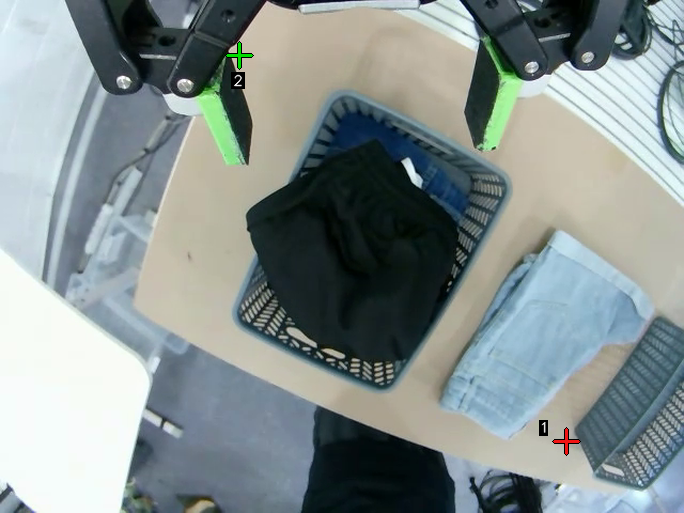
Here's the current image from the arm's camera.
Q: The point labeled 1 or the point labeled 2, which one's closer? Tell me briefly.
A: Should be the point labeled 2.
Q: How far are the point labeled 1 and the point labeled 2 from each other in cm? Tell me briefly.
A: roughly 89.2 cm
